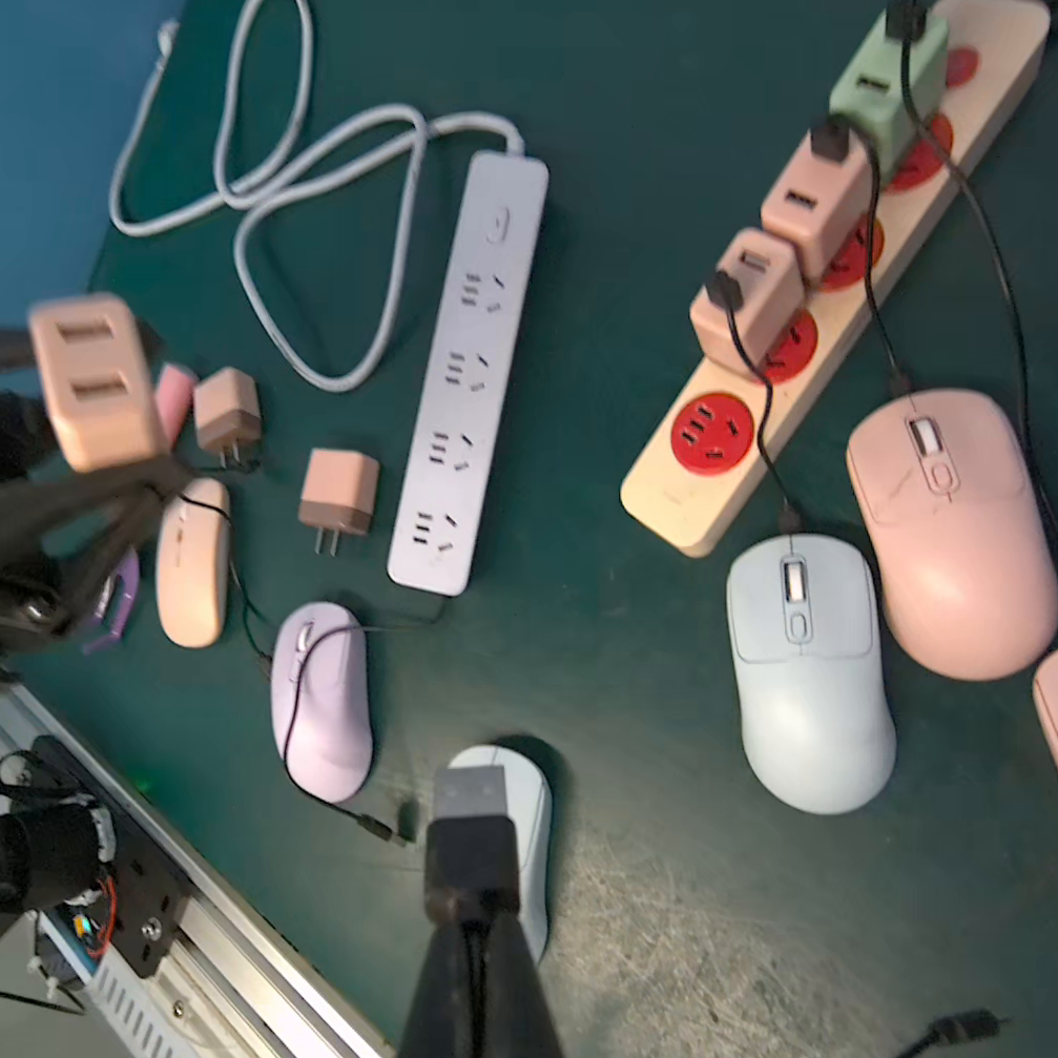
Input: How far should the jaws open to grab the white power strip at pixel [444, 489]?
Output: 0.045 m
